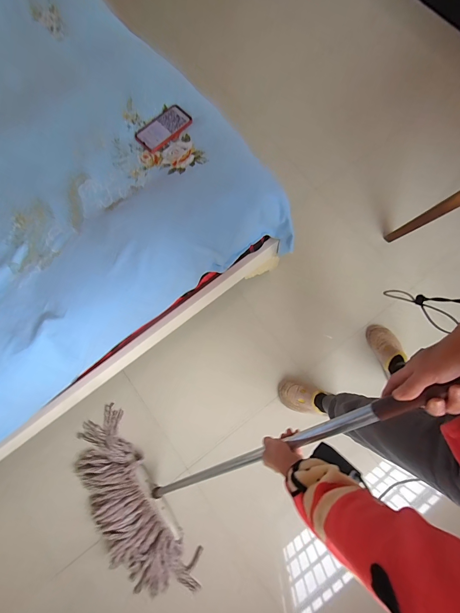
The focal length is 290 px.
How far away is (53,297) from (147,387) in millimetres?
666

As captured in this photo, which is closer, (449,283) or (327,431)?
(327,431)

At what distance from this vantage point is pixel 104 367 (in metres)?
1.00

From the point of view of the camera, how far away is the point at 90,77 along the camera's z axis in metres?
0.88

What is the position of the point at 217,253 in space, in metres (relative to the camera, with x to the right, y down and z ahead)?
(-0.037, -0.156, 0.852)

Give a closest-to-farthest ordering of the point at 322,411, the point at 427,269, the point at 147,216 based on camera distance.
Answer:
the point at 147,216 → the point at 322,411 → the point at 427,269

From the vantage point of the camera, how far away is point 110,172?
31.89 inches

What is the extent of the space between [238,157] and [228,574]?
5.107ft

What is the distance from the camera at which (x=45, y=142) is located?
2.717 feet

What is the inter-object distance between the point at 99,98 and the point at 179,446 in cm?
128.8

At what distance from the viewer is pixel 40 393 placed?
0.82 m

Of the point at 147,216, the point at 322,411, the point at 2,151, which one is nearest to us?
the point at 147,216

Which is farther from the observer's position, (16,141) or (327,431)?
(16,141)

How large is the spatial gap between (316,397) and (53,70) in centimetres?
144.1

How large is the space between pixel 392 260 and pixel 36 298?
4.713 ft

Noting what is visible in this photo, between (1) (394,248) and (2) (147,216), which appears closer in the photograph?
(2) (147,216)

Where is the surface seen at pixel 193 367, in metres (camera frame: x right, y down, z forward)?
(-0.161, 0.270, 1.290)

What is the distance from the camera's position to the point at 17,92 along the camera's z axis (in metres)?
0.90

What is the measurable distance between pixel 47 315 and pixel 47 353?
4.07 inches

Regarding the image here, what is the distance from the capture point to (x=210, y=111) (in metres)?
0.90

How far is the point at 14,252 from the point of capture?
763mm

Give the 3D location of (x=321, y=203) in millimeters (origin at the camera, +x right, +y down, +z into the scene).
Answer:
(481, -543, 1536)

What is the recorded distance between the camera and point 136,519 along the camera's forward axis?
1.13 meters
